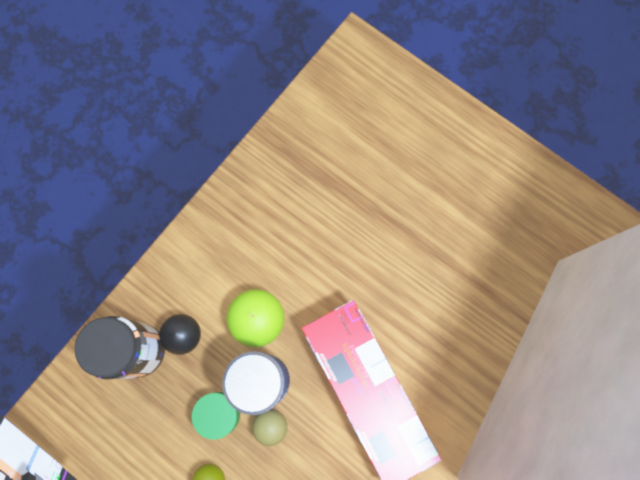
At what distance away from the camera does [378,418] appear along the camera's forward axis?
674mm

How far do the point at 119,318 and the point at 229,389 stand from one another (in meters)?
0.15

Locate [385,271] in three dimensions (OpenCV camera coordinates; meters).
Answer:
(0.086, 0.041, 0.782)

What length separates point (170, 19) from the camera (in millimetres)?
1615

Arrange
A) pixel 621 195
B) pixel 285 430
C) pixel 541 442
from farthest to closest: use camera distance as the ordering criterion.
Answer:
pixel 621 195 > pixel 285 430 > pixel 541 442

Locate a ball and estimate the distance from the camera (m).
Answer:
(180, 334), 0.718 m

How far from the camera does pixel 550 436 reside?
1.734 feet

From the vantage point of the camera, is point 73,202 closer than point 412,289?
No

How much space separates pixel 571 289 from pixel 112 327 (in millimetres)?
509

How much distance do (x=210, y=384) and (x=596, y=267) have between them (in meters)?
0.47

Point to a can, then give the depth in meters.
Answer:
(255, 382), 0.635 meters

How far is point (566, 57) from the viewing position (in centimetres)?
158.3

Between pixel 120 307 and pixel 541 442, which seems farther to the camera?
pixel 120 307

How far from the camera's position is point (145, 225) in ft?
4.91

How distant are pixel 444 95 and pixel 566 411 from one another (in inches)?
18.50

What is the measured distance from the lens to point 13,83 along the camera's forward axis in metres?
1.58

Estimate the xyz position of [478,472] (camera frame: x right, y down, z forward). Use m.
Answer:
(0.175, 0.257, 0.661)

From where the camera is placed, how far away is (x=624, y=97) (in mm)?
1558

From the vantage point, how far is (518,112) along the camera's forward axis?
5.090 ft
